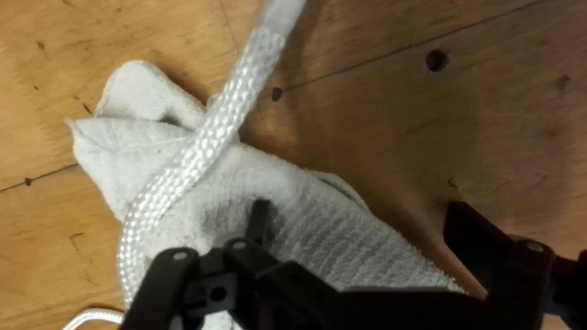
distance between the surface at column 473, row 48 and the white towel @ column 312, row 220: 97mm
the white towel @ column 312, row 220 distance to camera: 147mm
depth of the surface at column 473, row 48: 137mm
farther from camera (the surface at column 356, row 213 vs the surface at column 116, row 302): the surface at column 116, row 302
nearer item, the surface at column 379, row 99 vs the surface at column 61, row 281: the surface at column 379, row 99
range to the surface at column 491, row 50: 136mm
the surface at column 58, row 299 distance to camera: 225mm
